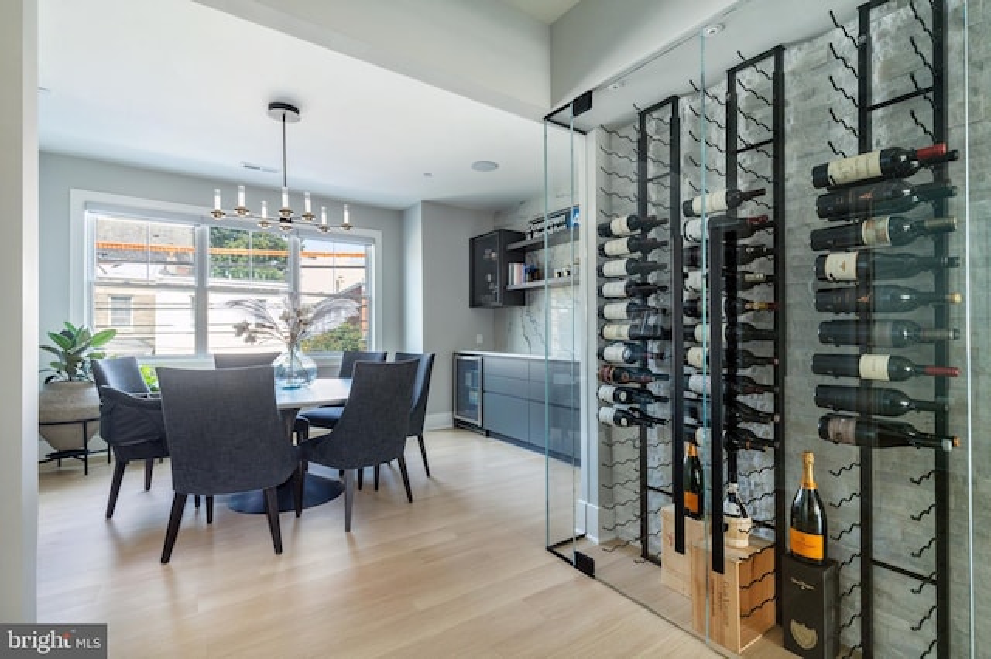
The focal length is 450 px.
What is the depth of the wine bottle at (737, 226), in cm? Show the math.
Opposite edges: (682, 232), (774, 224)
Physical size ≈ 35.7 cm
Size in pixels = sqrt((774 - 682)^2 + (232 - 224)^2) = 92 px
Distance from the camera = focal length * physical size / size in pixels = 450 * 35.7 / 92 = 174.6 cm
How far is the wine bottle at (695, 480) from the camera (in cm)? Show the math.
Opposite edges: (693, 441), (693, 517)
Physical size ≈ 32.6 cm
Size in pixels = 517 - 441 = 76 px
Distance from the camera = focal length * physical size / size in pixels = 450 * 32.6 / 76 = 193.0 cm
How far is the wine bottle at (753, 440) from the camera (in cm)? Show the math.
Opposite edges: (723, 437), (775, 441)
Physical size ≈ 20.5 cm
Size in pixels = sqrt((775 - 723)^2 + (441 - 437)^2) = 52 px
Distance from the camera = focal length * physical size / size in pixels = 450 * 20.5 / 52 = 177.4 cm
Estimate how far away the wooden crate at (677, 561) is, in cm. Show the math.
Opposite edges: (673, 505), (674, 590)
Physical size ≈ 36.2 cm
Size in pixels = sqrt((674 - 673)^2 + (590 - 505)^2) = 85 px
Distance from the camera = focal length * physical size / size in pixels = 450 * 36.2 / 85 = 191.6 cm
